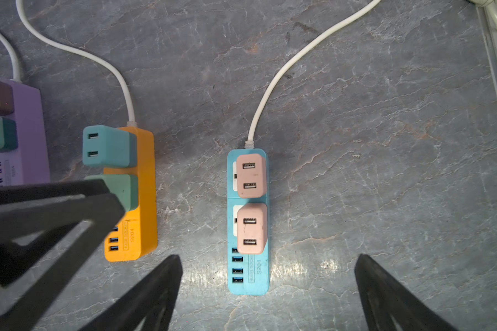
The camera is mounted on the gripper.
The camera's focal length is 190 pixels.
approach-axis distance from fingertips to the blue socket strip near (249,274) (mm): 75
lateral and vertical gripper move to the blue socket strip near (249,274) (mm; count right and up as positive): (-19, -120)
